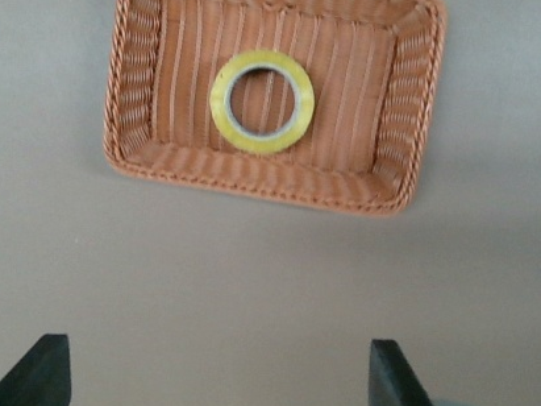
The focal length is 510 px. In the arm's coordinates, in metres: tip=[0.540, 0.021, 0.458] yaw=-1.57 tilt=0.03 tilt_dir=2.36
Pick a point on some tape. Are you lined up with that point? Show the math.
Tape: pixel (241, 63)
Spot straight below the gripper: (251, 190)
Offset right in the picture ≈ -0.009 m
Offset up in the picture ≈ 0.139 m
Picture right, in the arm's axes = (cos(yaw), sin(yaw)) = (cos(-1.57), sin(-1.57)) = (0.001, -1.000)
Picture up, in the arm's axes = (-sin(yaw), cos(yaw)) = (1.000, 0.001)
Move = offset right × picture right + offset up × picture up = -0.009 × (0.001, -1.000) + 0.139 × (1.000, 0.001) = (0.139, 0.009) m
New position = tip + move = (0.540, 0.021) + (0.139, 0.009) = (0.679, 0.030) m
Length of the move = √(0.139² + 0.009²) = 0.139 m
Lined up (within 0.02 m)? 0.139 ≥ 0.02, so no
